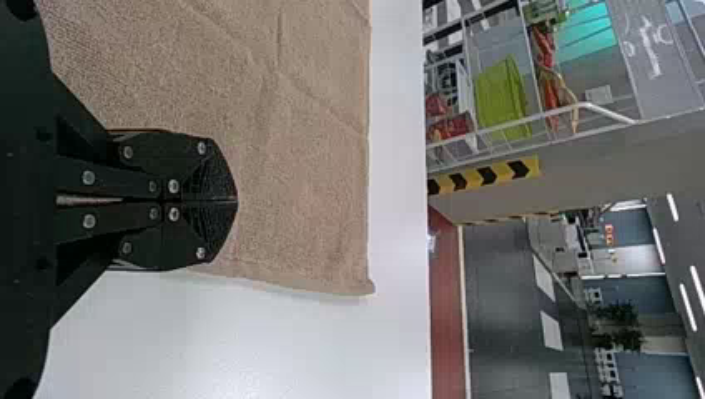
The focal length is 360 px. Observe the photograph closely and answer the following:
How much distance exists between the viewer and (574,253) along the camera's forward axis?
736.0 cm

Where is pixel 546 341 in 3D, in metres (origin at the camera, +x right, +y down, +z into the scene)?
(2.909, 2.223, 5.536)

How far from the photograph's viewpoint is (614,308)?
446.68 inches

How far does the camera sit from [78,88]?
0.19 meters

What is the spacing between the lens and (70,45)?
194mm

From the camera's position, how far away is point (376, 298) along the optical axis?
0.41m

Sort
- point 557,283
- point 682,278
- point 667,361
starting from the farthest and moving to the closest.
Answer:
point 667,361 > point 682,278 > point 557,283

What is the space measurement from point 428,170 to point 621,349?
12.70 metres

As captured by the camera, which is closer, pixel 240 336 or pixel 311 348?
pixel 240 336

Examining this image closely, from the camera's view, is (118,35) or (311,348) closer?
(118,35)

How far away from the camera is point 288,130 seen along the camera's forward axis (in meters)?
0.33

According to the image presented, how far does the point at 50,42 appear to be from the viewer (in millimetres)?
187

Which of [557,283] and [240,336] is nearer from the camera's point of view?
[240,336]

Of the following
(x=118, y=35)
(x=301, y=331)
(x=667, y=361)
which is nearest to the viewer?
(x=118, y=35)

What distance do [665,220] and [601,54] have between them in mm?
9318

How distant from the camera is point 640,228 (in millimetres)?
9667

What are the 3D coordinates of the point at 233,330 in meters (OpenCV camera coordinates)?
(-0.088, 0.093, 0.254)

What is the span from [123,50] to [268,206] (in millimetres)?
142

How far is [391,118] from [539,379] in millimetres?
5334

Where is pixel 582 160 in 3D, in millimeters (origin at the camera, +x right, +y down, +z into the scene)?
(1268, -212, 2021)

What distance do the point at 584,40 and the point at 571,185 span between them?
0.88 metres

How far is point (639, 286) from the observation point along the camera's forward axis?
11.00 m

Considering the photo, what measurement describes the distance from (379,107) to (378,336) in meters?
0.30
